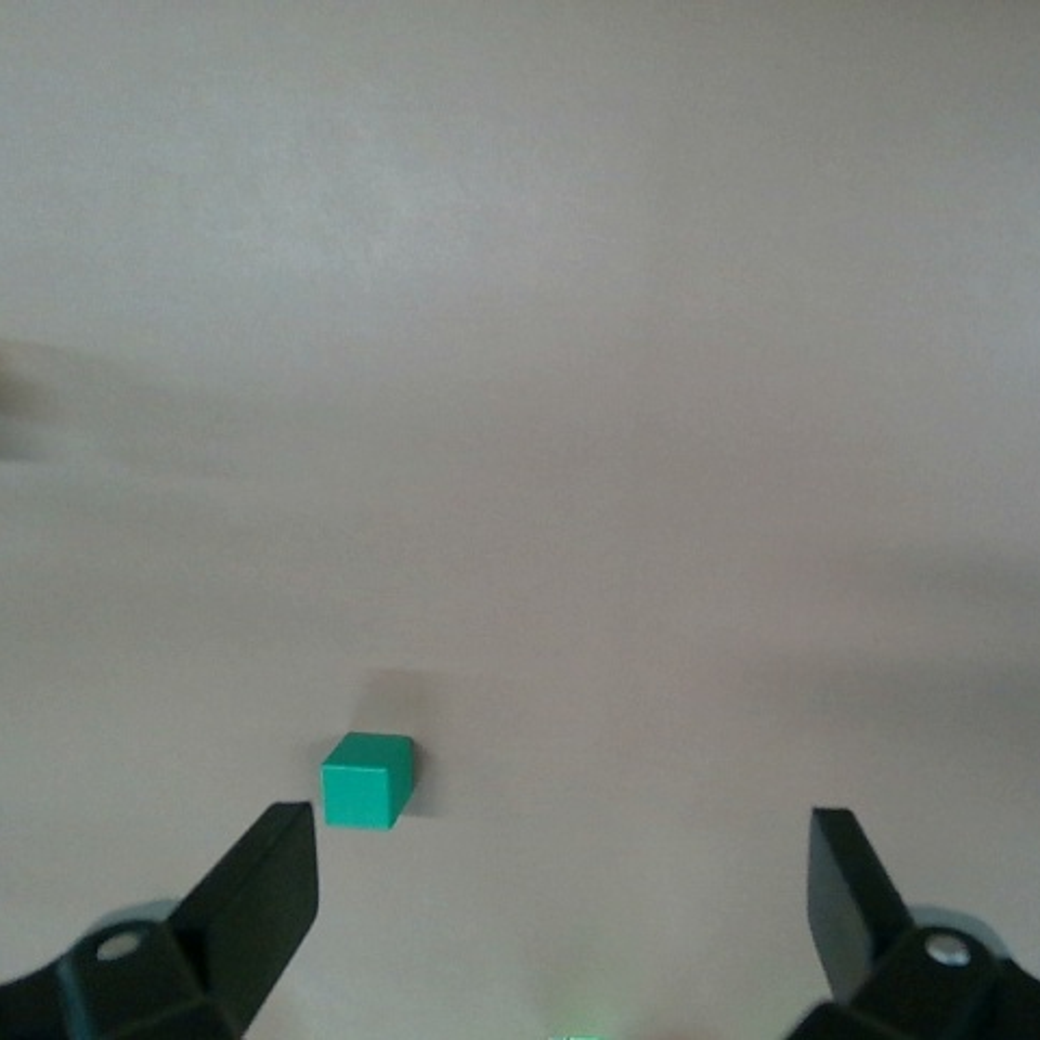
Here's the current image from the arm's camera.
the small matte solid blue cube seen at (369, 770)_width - 6.3 cm
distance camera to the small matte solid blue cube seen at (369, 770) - 58.0 cm
